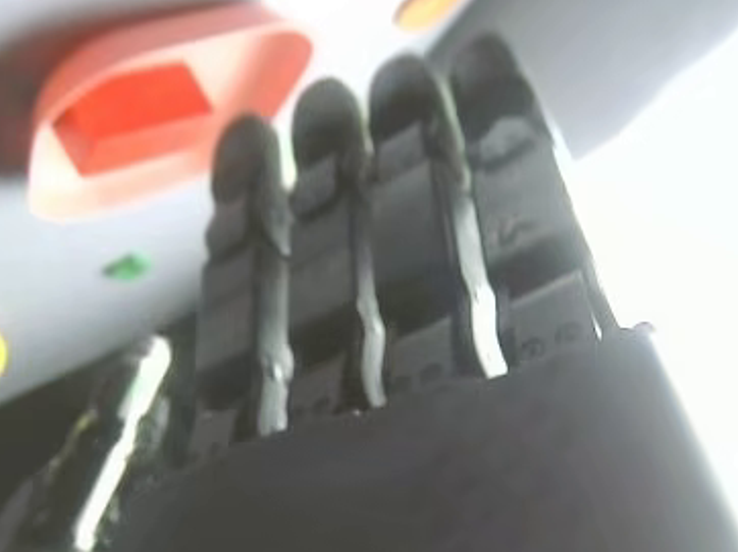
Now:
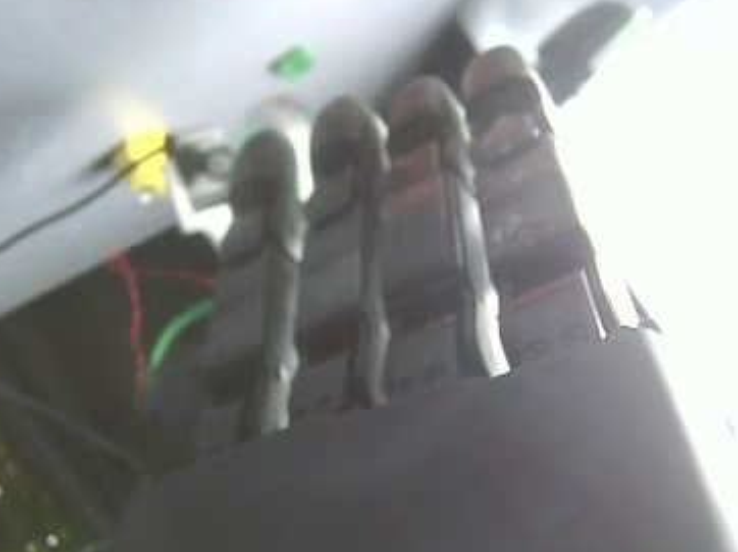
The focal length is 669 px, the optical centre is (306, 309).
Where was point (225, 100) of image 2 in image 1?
[56, 300]
